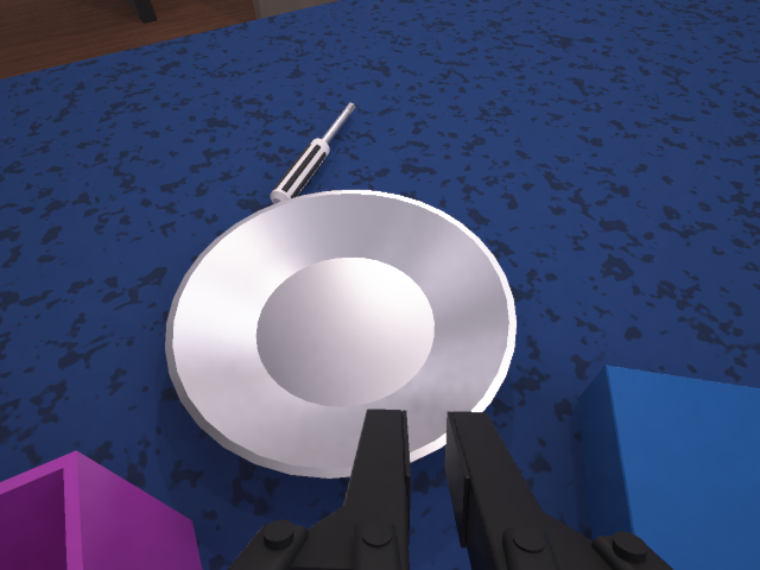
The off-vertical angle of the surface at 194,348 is 55 degrees.
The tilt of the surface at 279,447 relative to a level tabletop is 35 degrees.
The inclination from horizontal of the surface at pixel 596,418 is 90 degrees.
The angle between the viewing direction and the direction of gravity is 39 degrees.
